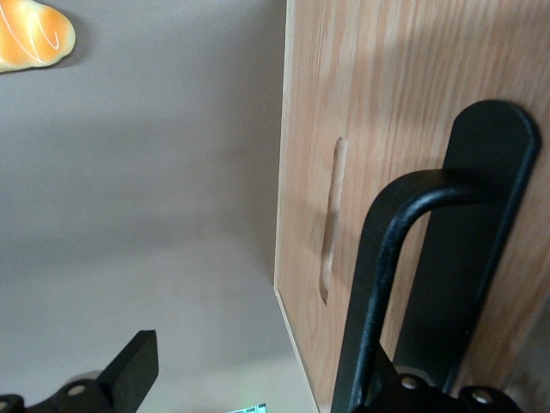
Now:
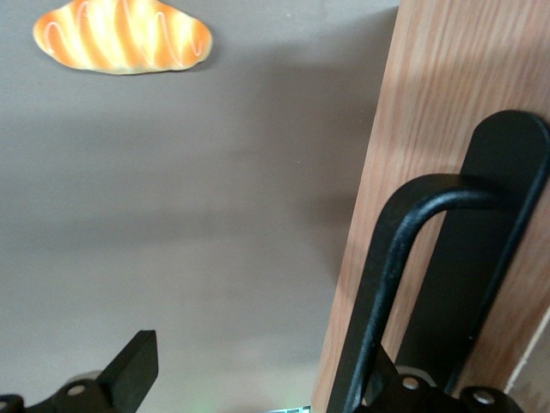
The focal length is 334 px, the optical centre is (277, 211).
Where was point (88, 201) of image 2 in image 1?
out of view
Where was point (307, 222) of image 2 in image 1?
[225, 218]
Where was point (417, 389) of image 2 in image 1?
on the gripper
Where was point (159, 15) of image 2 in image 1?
out of view
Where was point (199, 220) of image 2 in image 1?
[106, 227]
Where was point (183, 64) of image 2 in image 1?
[42, 60]
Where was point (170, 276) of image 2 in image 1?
[86, 288]
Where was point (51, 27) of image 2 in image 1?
out of view
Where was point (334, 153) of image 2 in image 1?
[242, 143]
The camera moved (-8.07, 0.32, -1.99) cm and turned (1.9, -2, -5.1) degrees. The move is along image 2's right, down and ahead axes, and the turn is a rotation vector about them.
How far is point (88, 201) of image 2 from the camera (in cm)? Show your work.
In image 1: out of view, so can't triangulate
Depth by eye: about 34.3 cm
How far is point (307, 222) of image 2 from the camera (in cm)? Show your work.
In image 1: (225, 218)
Lens distortion: small
With the camera's turn undone = (225, 218) rotated by (-1.9, 2, 5.1) degrees = (236, 225)
Parallax in x = 236 - 307 = -71 px
Pixels from centre = 236 - 277 = -41 px
Depth = (focal length * move right - pixels from centre * move ahead) / parallax = (334 * (-8.07) - (-41) * (-1.99)) / (-71) = (-2695.38 - 81.59) / (-71) = -2776.97 / (-71) = 39.1 cm
